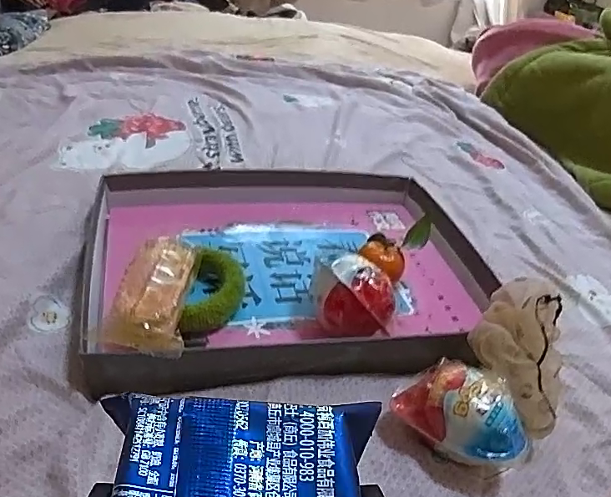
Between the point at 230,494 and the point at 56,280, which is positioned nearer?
the point at 230,494

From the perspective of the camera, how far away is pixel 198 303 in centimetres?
32.7

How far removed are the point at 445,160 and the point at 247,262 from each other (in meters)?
0.361

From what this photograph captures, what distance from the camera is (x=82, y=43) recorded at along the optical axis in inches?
42.85

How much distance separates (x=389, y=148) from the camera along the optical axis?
64.8 centimetres

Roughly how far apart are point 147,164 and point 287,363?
0.313 metres

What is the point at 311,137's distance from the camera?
2.096 feet

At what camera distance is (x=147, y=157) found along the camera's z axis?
0.534m

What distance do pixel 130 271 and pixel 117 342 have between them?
0.050 meters

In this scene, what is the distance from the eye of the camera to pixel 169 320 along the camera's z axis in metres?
0.280

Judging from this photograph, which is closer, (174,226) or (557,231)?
(174,226)

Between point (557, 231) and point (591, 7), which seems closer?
point (557, 231)

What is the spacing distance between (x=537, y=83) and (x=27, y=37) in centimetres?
115.3

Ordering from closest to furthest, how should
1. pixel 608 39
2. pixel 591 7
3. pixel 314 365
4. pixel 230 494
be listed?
pixel 230 494
pixel 314 365
pixel 608 39
pixel 591 7

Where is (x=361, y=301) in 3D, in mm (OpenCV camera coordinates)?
(34, 31, 311)

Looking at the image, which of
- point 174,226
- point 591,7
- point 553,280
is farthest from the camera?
point 591,7

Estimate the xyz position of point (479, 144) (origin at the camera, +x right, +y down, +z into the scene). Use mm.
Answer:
(260, -164, 737)

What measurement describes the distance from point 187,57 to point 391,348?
74.1 cm

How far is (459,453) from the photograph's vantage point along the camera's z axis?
0.245 m

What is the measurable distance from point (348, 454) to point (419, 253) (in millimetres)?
362

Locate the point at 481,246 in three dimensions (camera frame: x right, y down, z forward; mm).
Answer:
(173, -7, 491)

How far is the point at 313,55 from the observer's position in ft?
3.702

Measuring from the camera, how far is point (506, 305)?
30.1 cm
